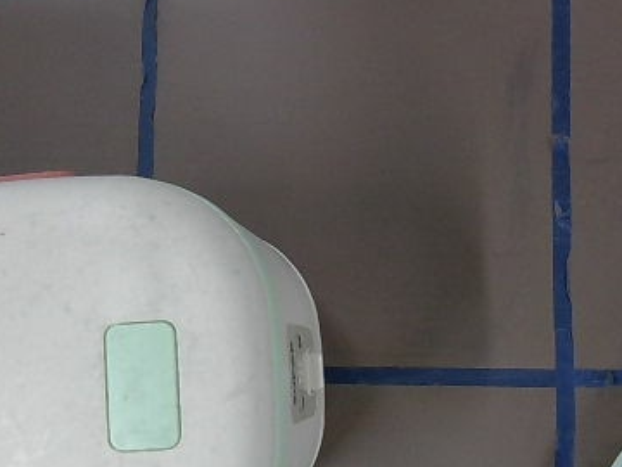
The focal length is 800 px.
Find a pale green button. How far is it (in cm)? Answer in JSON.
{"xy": [140, 348], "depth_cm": 28.2}
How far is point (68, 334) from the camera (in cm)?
28.6
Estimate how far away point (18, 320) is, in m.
0.289
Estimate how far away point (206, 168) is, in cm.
48.0
